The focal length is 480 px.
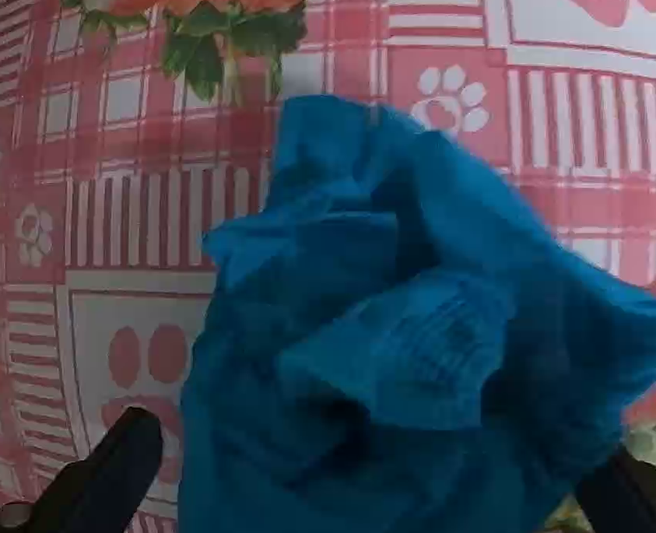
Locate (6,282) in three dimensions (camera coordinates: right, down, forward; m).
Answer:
(-0.090, 0.004, 0.112)

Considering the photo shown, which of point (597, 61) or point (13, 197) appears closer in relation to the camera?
point (597, 61)

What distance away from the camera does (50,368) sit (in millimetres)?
110

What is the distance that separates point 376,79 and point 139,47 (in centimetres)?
5.8

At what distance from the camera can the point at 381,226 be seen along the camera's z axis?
0.084 metres

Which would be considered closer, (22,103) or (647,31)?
(647,31)

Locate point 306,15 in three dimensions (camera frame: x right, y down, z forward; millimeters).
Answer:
(-5, -54, 93)

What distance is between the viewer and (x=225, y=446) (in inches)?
3.29

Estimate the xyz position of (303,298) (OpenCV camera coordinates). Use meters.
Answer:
(-0.005, 0.006, 0.087)

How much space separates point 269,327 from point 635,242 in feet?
0.246

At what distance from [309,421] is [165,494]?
55 millimetres

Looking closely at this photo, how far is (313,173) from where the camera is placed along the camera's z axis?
90 millimetres

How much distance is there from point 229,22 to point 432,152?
5.5 cm

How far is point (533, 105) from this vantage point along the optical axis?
0.085 m

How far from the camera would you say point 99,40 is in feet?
0.339

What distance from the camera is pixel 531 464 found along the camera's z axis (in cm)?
8.1

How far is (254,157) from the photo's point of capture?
97 millimetres

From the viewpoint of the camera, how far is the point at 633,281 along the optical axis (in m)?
0.083

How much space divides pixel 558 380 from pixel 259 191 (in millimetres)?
69

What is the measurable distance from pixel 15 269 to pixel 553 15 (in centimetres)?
14.6

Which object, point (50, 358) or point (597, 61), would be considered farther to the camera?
point (50, 358)
